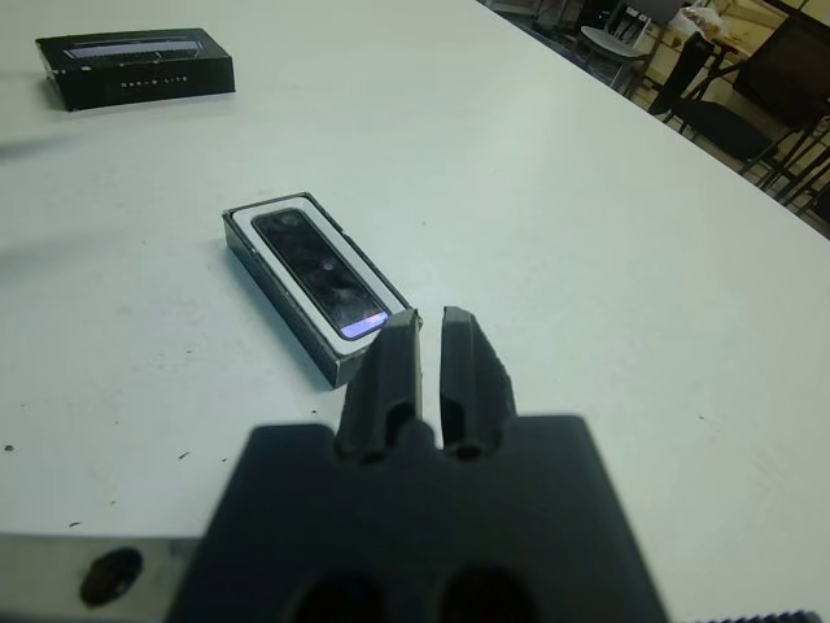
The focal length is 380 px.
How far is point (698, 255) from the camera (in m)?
0.333
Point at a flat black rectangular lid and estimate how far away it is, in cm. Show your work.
Location: (135, 66)
Endpoints: (49, 75), (231, 58)
Apparent size = √((231 − 49)² + (75 − 58)²) = 183 px
True size ≈ 11.1 cm
Distance from the camera = focal length × true size / apparent size = 380 × 11.1 / 183 = 23.0 cm
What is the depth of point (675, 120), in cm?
221.5
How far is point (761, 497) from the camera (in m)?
0.200
